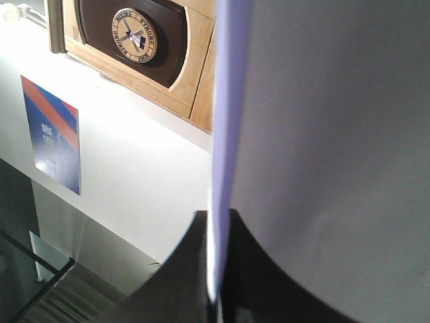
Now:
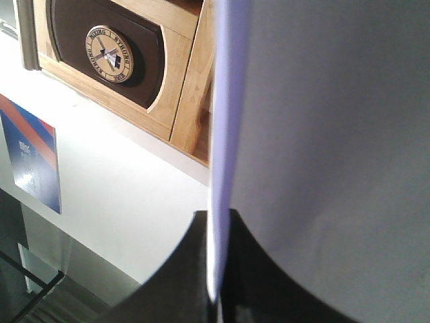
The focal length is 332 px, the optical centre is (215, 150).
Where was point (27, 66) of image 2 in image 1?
[54, 49]
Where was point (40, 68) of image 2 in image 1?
[66, 52]
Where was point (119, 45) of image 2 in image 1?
[145, 26]
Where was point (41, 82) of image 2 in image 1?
[67, 65]
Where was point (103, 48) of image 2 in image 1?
[128, 29]
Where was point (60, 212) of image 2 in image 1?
[79, 193]
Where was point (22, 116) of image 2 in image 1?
[46, 98]
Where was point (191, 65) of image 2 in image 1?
[212, 44]
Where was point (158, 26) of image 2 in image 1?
[182, 7]
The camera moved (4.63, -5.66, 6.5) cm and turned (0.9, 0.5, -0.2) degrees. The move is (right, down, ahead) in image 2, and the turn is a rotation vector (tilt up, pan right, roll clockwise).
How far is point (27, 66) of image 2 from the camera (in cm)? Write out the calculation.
In image 1: (54, 49)
Lens distortion: small
Corrected for the turn = (54, 49) rotated by (-0.9, -0.5, 0.2) degrees = (52, 54)
Shift in x = 52 − 27 = 25 px
Pixels from centre = 52 − 215 = -163 px
Depth = (focal length × move right − pixels from centre × move ahead) ÷ shift = (332 × 4.63 − (-163) × 6.5) ÷ 25 = (1537.16 − (-1059.5)) ÷ 25 = 2596.66 ÷ 25 = 103.9 cm
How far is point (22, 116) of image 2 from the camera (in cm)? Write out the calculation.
In image 1: (46, 98)
Lens distortion: small
Corrected for the turn = (46, 98) rotated by (-0.9, -0.5, 0.2) degrees = (43, 103)
Shift in x = 43 − 22 = 21 px
Pixels from centre = 43 − 215 = -172 px
Depth = (focal length × move right − pixels from centre × move ahead) ÷ shift = (332 × 4.63 − (-172) × 6.5) ÷ 21 = (1537.16 − (-1118)) ÷ 21 = 2655.16 ÷ 21 = 126.4 cm
